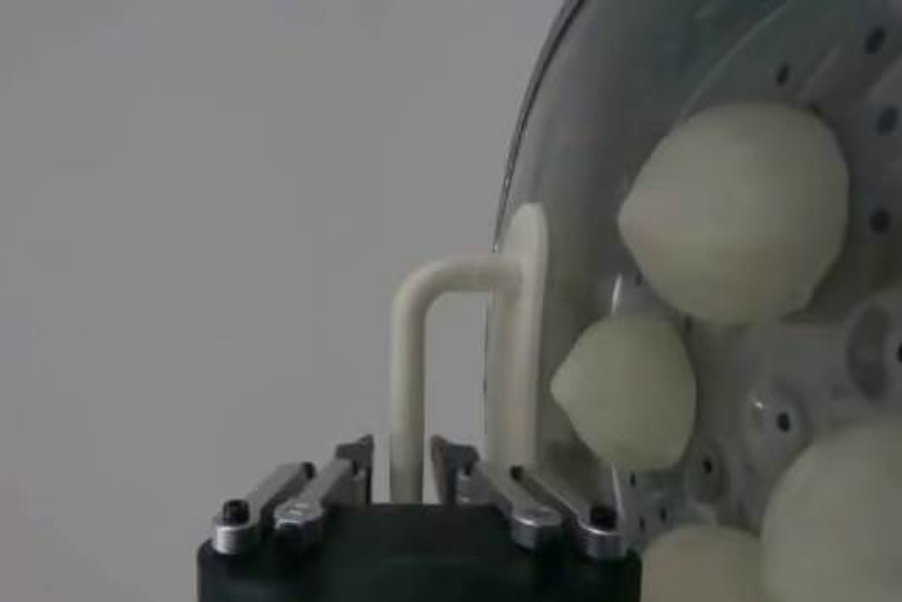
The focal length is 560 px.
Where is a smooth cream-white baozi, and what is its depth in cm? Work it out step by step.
Position in the image: (746, 143)
Opposite edges: (733, 104), (733, 321)
Span in the image = 321 − 104 = 217 px
Actual span ≈ 8.2 cm
Distance = focal length × actual span / span in the image = 560 × 8.2 / 217 = 21.2 cm
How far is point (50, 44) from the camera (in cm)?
49.0
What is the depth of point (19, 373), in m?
0.544
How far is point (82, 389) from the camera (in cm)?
54.9
